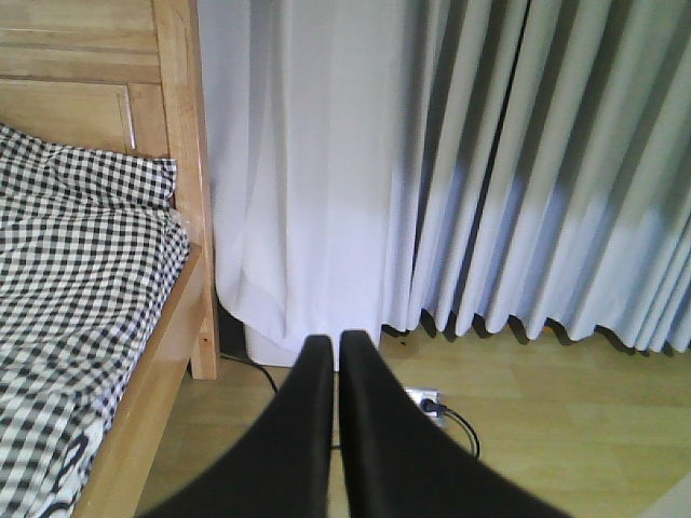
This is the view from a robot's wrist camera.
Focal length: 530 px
quick check: the bed seen at 97,290 or pixel 341,212 closer to cam?
Answer:
bed seen at 97,290
Which one is more in the foreground, pixel 560,123 or pixel 139,448?
Answer:
pixel 139,448
What distance is pixel 151,49 from the camera at? [millimeters] Number only.
Answer:
968
Estimate depth: pixel 283,427. [millimeters] Number only.
Answer:
80
When you look at this picture and think about how far things are from the camera, which would you say is nearer, pixel 269,51 or pixel 71,209?
Answer:
pixel 71,209
Please compute the straight-line distance between pixel 560,123 and the bed seen at 97,290. [millimeters] Number only.
Answer:
1031
How much is the distance from pixel 283,427 to pixel 269,51? [millimeters] Number only.
Answer:
1091
